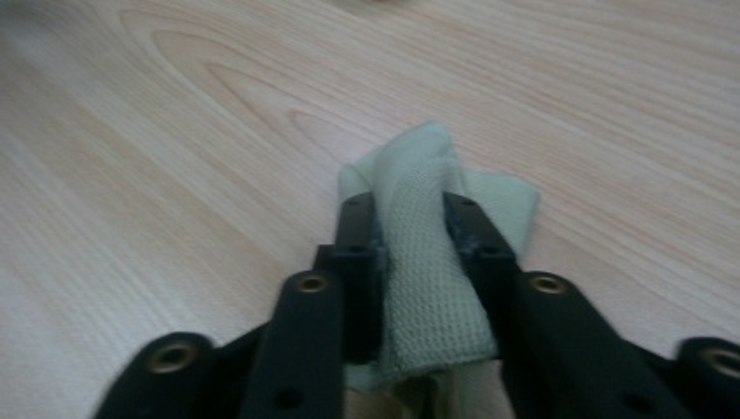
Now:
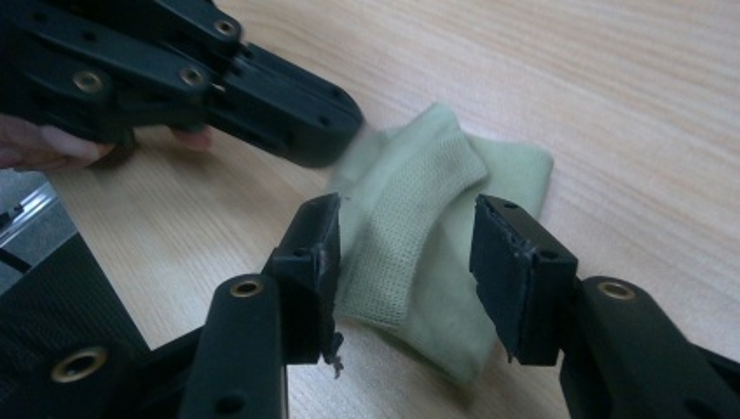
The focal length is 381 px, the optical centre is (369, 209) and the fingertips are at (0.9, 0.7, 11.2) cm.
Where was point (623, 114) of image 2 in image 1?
[604, 147]
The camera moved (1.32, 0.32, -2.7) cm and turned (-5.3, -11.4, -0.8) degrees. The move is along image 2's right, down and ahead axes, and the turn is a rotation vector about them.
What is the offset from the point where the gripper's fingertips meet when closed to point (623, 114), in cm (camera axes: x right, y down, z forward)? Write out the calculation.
Match in image 1: (604, 147)
Lens distortion: small
With the camera's turn undone = (604, 147) rotated by (5.3, 11.4, 0.8) degrees = (734, 101)
Shift in x = 734 - 623 = 111 px
Pixels from centre = 734 - 369 = 365 px
Depth = (focal length * move right - pixels from centre * move ahead) / shift = (381 * 1.32 - 365 * (-2.7)) / 111 = (502.92 - (-985.5)) / 111 = 1488.42 / 111 = 13.4 cm
Right of the camera: about 9.1 cm
Down from the camera: about -3.4 cm
From the fingertips = (right, down, depth) - fingertips = (9.1, -3.4, 13.4) - (0.9, 0.7, 11.2) = (8.2, -4.1, 2.2) cm
Between the fingers? no
